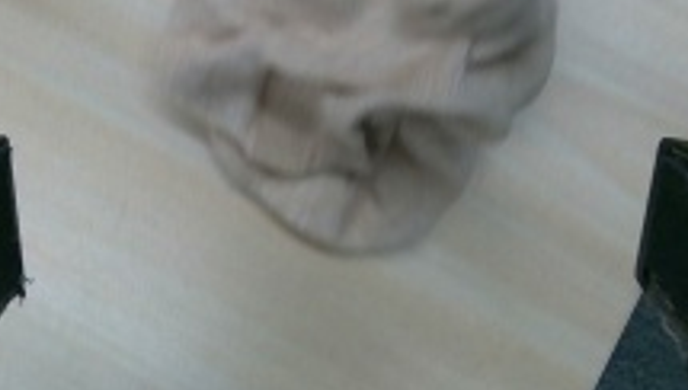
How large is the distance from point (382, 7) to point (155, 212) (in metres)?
0.083

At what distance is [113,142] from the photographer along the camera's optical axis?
183mm

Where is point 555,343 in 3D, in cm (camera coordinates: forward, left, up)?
(19.6, -5.5, -3.9)

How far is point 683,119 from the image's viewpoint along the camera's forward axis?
0.649 ft

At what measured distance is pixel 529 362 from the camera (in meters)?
0.196

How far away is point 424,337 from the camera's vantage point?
193 millimetres

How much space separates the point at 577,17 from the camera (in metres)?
0.194

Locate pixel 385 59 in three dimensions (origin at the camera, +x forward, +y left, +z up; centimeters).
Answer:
(18.9, -1.1, 3.7)

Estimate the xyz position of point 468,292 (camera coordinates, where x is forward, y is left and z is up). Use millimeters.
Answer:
(194, -32, -25)

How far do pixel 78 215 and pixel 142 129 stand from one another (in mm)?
29

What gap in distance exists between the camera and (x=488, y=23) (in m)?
0.181

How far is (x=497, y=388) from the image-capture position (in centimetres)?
19.5

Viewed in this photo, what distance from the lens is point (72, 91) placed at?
181 mm

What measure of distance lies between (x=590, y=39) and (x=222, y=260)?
117mm

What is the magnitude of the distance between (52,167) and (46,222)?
0.048 feet

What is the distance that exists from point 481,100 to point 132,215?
9.9 cm

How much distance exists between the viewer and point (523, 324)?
7.68 inches

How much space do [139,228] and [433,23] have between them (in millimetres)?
95
